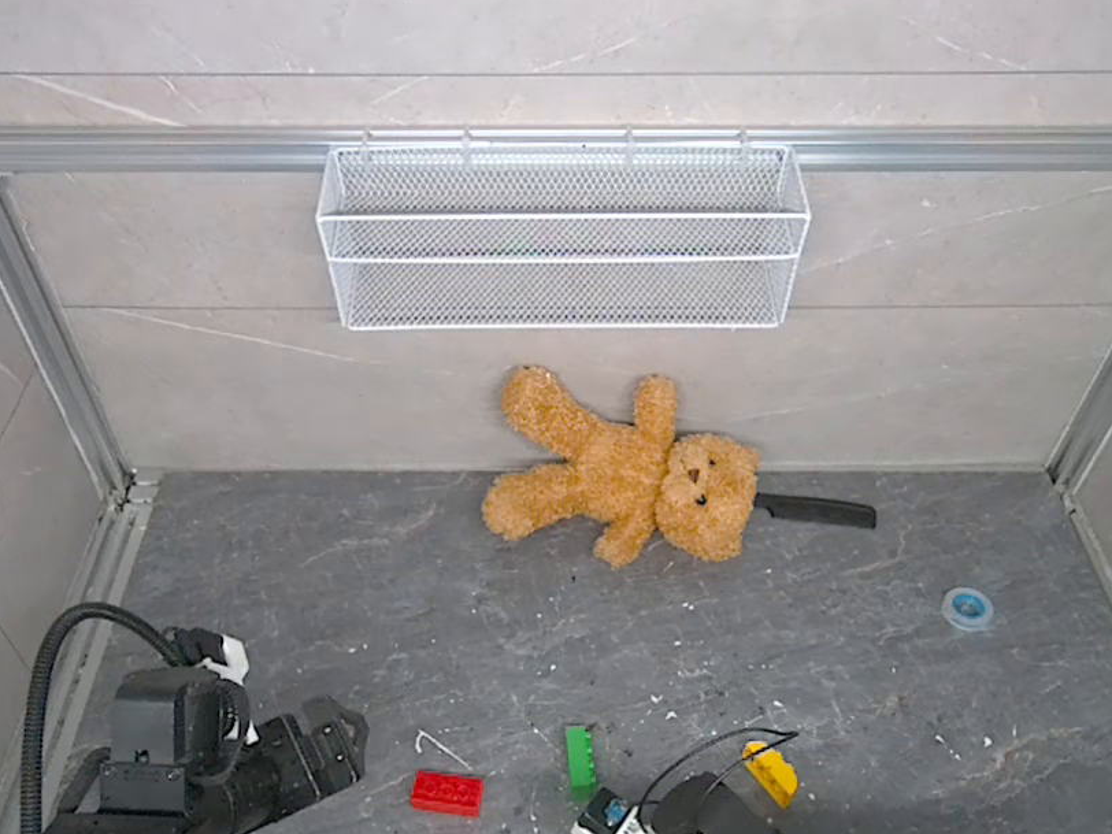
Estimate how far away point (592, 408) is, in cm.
116.8
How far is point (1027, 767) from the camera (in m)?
0.986
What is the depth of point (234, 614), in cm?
110.1
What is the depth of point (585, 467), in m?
1.144
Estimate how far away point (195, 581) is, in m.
1.137
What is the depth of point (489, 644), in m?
1.079
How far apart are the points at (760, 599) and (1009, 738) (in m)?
0.287
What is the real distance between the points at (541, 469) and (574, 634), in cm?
19.6
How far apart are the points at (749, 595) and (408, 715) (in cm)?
39.9
